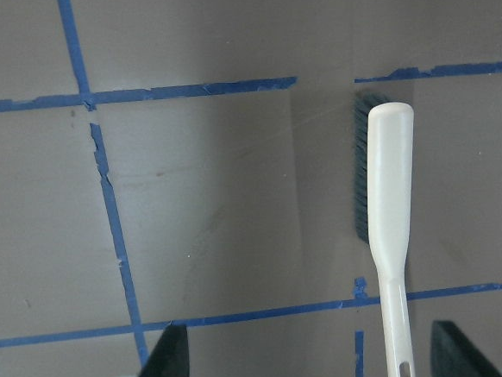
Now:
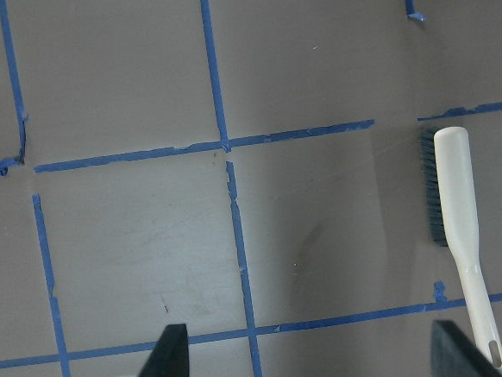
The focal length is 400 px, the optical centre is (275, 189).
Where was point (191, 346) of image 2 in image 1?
[62, 343]
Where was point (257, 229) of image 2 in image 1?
[138, 214]
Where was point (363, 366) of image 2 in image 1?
[267, 361]
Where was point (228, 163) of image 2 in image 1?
[92, 126]
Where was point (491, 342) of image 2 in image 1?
[403, 364]
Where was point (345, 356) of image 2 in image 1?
[247, 352]
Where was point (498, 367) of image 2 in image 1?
out of view
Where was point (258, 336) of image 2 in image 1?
[145, 333]
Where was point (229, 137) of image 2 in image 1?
[91, 90]
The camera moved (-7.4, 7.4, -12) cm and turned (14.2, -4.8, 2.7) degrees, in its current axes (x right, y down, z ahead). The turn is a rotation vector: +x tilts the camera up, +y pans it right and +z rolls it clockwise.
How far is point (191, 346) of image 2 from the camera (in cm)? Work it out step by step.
Match in image 1: (62, 343)
Lens distortion: small
With the camera's turn undone = (62, 343) rotated by (-14.2, 4.8, -2.7) degrees = (87, 472)
Shift in y = 472 - 346 = 126 px
Pixels from centre = 472 - 189 = 283 px
Depth = (focal length × move down - pixels from centre × move ahead) / shift = (400 × 7.4 - 283 × (-12)) / 126 = (2960 - (-3396)) / 126 = 6356 / 126 = 50.4 cm
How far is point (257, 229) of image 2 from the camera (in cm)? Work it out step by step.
Match in image 1: (138, 214)
Lens distortion: small
With the camera's turn undone = (138, 214) rotated by (-14.2, 4.8, -2.7) degrees = (173, 321)
Shift in y = 321 - 229 = 92 px
Pixels from centre = 321 - 189 = 132 px
Depth = (focal length × move down - pixels from centre × move ahead) / shift = (400 × 7.4 - 132 × (-12)) / 92 = (2960 - (-1584)) / 92 = 4544 / 92 = 49.4 cm
